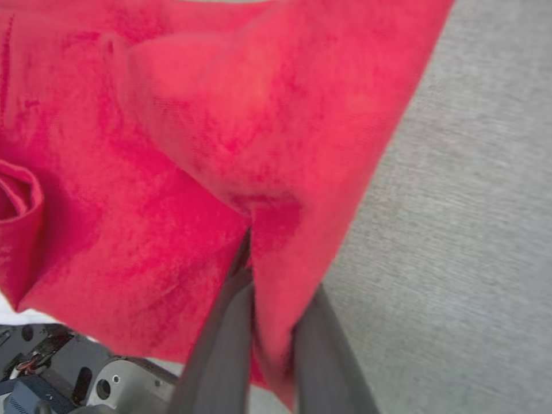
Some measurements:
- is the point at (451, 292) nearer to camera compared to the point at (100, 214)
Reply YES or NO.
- YES
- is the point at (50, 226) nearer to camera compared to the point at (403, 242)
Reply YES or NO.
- NO
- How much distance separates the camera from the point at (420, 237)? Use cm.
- 12.4 cm
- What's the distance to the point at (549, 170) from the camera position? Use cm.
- 11.5 cm
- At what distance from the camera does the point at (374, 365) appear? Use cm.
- 12.9 cm
